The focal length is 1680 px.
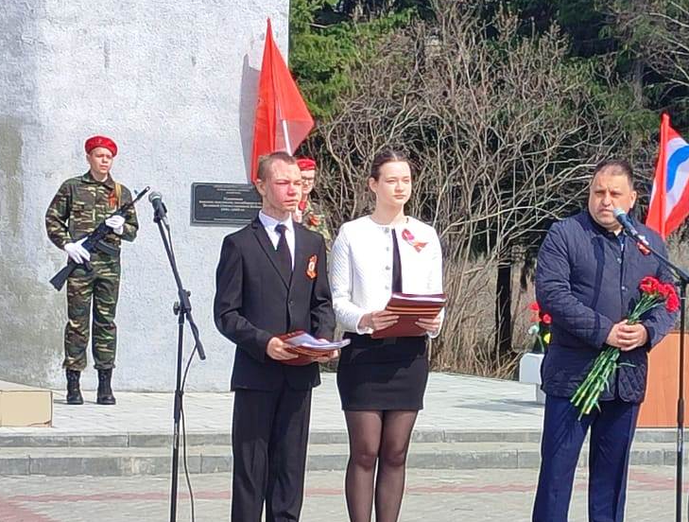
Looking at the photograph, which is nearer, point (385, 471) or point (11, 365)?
point (385, 471)

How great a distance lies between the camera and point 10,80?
1649cm

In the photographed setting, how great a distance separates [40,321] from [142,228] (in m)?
1.35

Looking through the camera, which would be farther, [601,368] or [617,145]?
[617,145]

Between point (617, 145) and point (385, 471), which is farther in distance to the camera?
point (617, 145)

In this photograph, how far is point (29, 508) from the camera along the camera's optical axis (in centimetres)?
1041

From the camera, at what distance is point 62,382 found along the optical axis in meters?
16.5

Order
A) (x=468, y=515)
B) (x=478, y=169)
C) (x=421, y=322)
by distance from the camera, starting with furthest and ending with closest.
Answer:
(x=478, y=169) → (x=468, y=515) → (x=421, y=322)

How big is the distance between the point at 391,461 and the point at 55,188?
9180 mm

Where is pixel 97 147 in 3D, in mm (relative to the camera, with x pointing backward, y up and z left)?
(-14195, 949, 2069)

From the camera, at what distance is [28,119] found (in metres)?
16.4

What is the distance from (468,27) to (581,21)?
138 inches

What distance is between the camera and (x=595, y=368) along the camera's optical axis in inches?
315

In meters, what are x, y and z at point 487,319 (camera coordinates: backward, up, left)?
(-29.30, -1.02, -2.50)

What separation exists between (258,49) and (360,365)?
9.38 meters

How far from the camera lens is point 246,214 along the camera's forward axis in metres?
16.9

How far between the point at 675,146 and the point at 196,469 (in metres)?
7.59

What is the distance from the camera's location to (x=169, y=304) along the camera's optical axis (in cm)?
1678

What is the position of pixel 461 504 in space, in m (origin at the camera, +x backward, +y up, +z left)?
(-11.02, -1.60, -0.77)

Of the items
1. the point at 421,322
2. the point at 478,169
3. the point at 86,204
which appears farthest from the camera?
the point at 478,169

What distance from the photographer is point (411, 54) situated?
28.2 meters

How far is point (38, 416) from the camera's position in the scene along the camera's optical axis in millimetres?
12824

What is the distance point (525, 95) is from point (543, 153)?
3.36 feet
